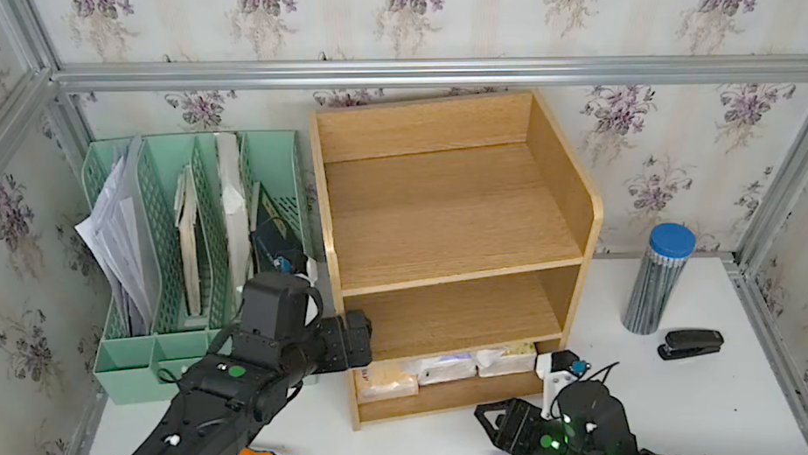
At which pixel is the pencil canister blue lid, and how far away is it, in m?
(670, 245), 0.974 m
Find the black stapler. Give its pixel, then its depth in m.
(680, 341), 1.062 m
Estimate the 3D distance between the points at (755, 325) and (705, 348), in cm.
14.6
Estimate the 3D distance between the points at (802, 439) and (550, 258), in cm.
55.0
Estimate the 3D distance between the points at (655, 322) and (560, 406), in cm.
49.1
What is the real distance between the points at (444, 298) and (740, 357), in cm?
53.7
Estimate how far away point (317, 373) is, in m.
0.75
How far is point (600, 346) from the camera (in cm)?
110.7
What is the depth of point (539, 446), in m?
0.76
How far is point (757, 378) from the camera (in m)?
1.07
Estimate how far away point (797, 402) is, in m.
1.06
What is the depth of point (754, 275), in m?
1.27
